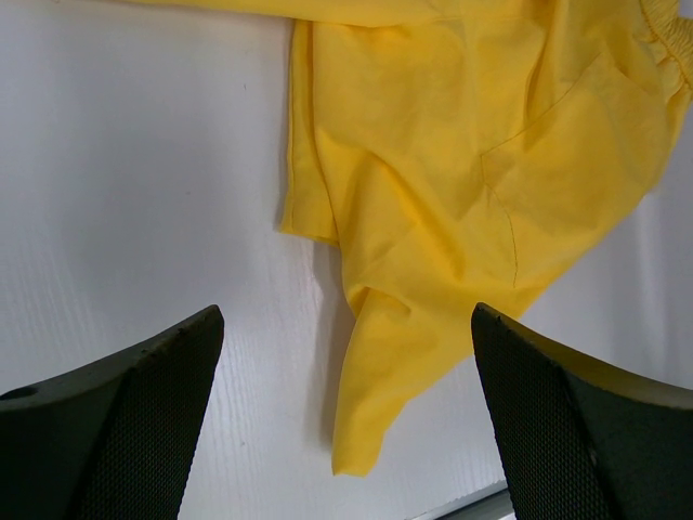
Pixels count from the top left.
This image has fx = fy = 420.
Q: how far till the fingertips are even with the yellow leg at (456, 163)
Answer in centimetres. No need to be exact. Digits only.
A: 15
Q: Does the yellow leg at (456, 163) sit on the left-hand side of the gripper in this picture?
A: no
